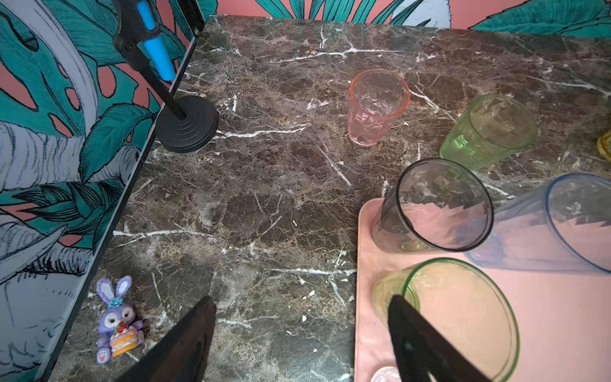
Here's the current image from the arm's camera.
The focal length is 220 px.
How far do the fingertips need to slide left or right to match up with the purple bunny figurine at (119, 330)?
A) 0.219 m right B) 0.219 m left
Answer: B) 0.219 m left
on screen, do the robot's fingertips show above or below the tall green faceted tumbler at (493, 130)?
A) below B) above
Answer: A) below
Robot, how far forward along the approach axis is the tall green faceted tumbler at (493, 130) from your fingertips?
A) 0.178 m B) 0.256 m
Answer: B) 0.256 m
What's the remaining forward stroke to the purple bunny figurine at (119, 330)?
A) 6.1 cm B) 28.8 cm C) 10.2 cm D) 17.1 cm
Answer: C) 10.2 cm
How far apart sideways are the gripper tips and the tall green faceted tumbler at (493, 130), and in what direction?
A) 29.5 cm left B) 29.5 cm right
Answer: B) 29.5 cm right
